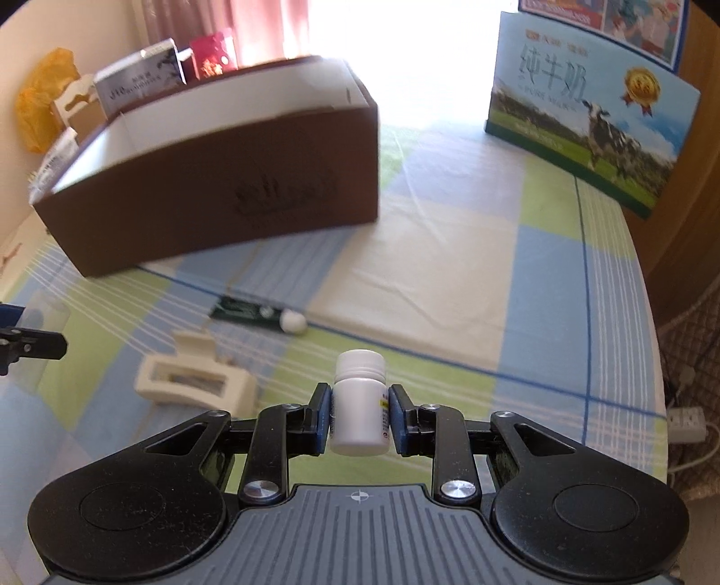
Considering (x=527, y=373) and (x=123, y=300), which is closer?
(x=527, y=373)

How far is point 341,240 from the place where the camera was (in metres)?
0.30

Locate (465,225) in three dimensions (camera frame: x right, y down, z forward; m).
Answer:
(0.102, -0.083, 0.307)

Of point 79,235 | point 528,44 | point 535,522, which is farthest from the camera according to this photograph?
point 528,44

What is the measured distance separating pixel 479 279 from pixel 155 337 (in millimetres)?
279

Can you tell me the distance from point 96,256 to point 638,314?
1.789 feet

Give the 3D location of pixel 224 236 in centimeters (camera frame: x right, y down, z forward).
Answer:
(-12.7, -7.0, 29.4)

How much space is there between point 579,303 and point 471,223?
5.06 inches

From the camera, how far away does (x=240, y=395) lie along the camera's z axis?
19.1 cm

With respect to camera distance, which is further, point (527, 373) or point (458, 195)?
point (458, 195)

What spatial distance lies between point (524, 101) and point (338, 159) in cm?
30.7

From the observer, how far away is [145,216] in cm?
25.3

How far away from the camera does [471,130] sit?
1.430ft

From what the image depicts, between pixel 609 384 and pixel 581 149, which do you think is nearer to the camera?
pixel 609 384

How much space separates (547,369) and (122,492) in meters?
0.25

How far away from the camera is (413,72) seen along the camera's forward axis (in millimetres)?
642

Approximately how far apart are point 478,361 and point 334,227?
17.6 cm

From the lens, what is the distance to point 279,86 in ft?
1.25

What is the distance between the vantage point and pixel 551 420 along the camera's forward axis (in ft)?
0.64

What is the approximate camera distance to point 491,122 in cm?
41.2

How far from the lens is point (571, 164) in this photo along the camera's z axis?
0.36m

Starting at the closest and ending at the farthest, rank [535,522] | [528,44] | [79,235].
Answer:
1. [535,522]
2. [79,235]
3. [528,44]

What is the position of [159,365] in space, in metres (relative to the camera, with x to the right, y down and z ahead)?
(-0.140, 0.038, 0.204)
